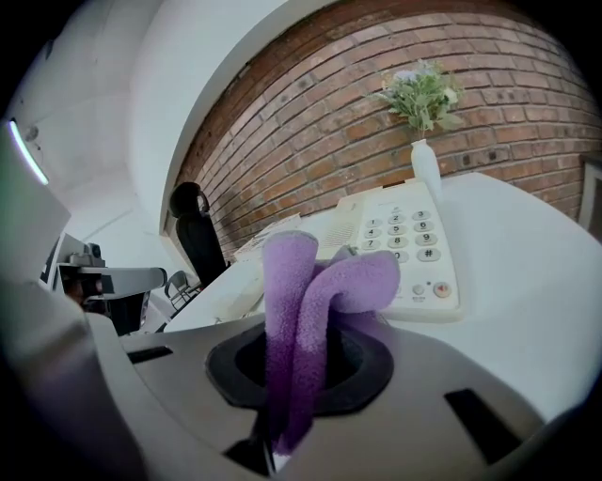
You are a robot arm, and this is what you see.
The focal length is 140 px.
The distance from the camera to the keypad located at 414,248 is 4.5 inches.
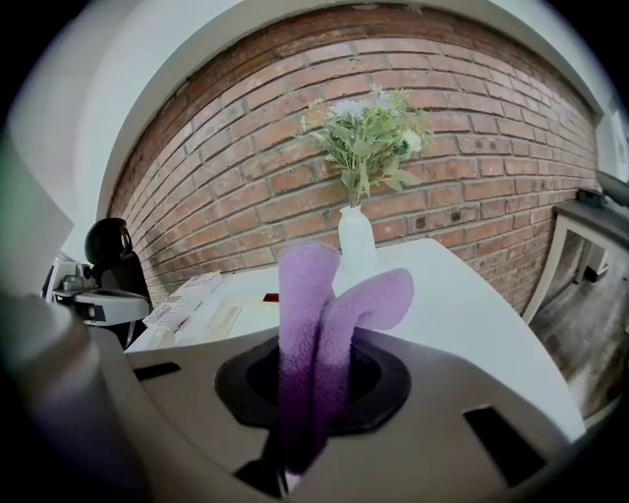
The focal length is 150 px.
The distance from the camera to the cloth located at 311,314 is 2.7 inches.
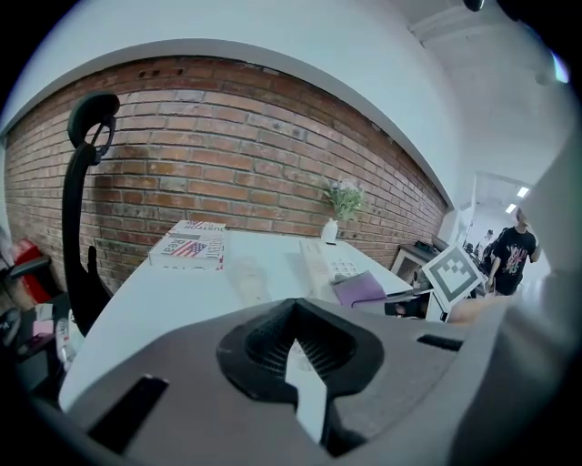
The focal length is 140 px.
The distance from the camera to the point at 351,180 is 26.3 inches.
